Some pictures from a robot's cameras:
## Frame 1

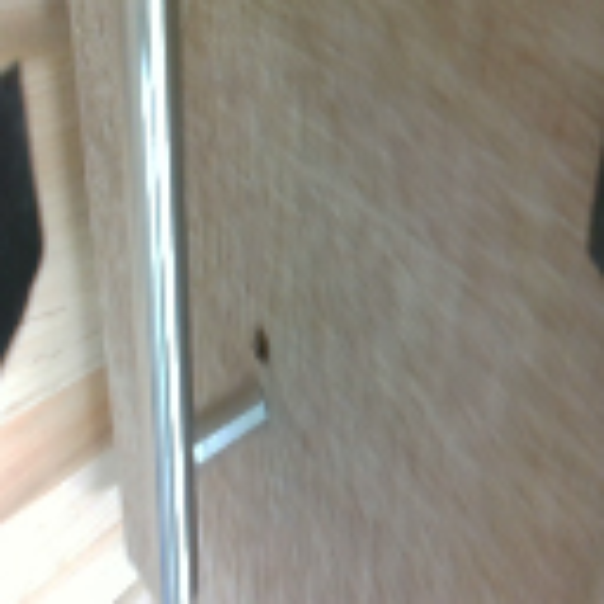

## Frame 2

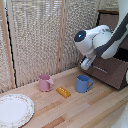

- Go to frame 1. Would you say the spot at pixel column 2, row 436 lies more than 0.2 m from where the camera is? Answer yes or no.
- yes
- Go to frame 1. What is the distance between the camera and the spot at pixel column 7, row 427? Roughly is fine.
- 0.25 m
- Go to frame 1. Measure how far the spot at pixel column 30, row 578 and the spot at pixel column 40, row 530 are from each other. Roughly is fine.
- 0.02 m
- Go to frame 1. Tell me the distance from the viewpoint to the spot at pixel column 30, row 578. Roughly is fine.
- 0.28 m
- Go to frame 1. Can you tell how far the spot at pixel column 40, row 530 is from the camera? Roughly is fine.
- 0.28 m
